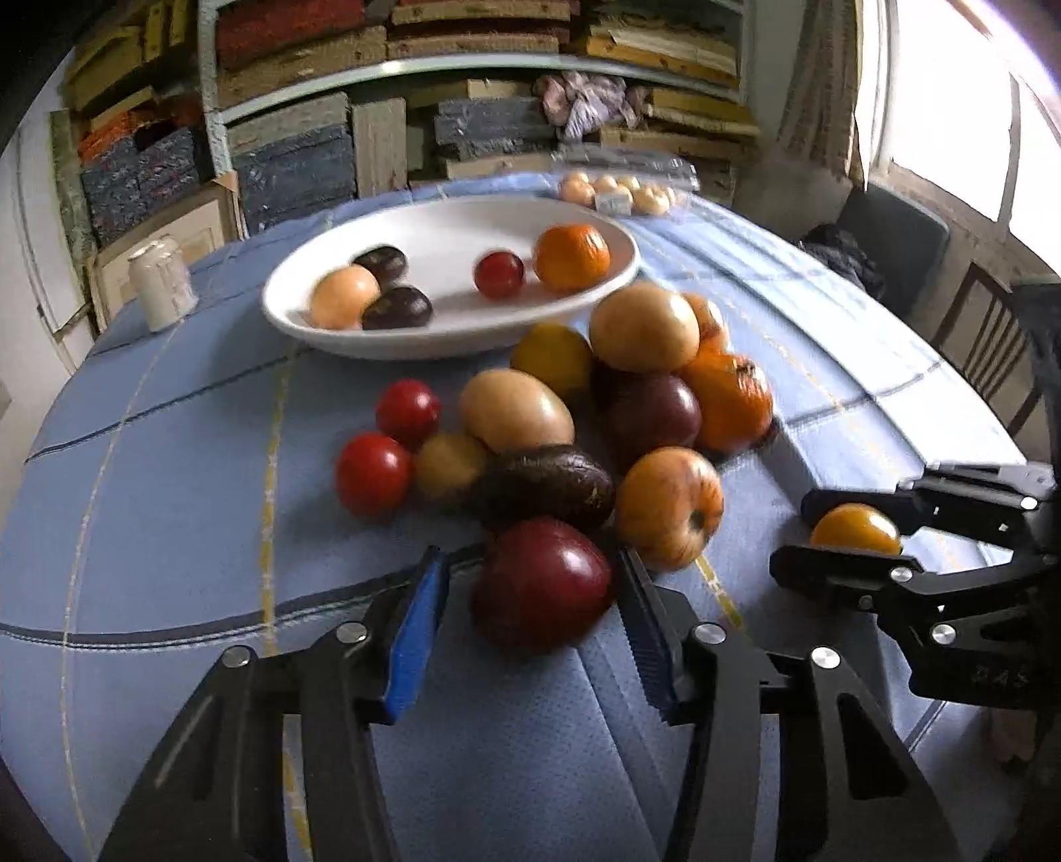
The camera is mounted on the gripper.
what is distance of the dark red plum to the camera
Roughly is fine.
0.10 m
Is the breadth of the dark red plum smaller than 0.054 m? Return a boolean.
true
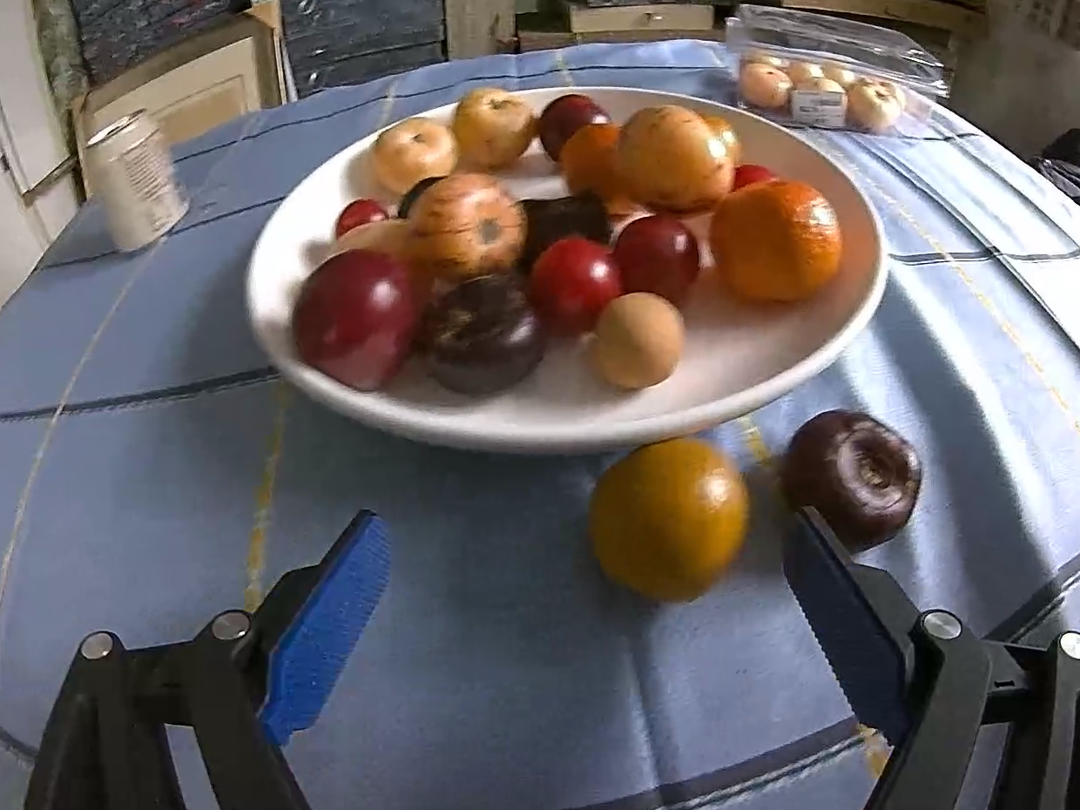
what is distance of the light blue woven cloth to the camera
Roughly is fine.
0.11 m
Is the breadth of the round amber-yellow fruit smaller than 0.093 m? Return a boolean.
true
